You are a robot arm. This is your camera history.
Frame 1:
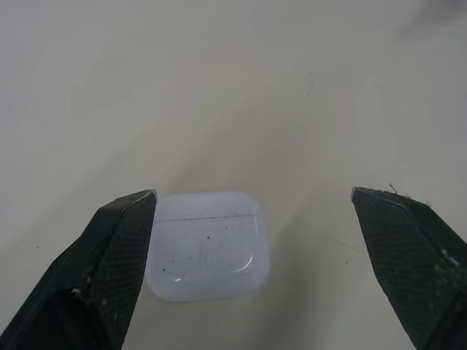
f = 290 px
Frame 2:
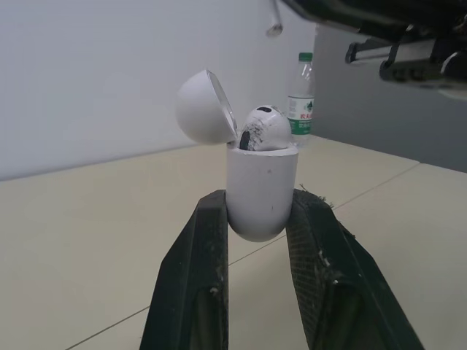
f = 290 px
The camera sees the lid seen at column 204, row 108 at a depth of 7.6 cm.
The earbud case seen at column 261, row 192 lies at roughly 7.9 cm from the camera.
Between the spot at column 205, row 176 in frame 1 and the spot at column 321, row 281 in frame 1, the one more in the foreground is the spot at column 321, row 281 in frame 1.
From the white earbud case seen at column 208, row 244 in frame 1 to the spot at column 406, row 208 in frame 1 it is 7.6 cm.
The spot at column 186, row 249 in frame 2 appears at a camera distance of 6.7 cm.
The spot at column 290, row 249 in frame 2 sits 8.3 cm from the camera.
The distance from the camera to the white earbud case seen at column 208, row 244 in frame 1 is 12.1 cm.
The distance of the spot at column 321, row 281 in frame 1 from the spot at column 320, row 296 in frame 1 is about 0.6 cm.
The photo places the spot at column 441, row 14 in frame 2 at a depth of 9.5 cm.
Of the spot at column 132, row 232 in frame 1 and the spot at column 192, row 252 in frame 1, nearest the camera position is the spot at column 132, row 232 in frame 1.
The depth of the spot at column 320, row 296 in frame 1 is 11.9 cm.
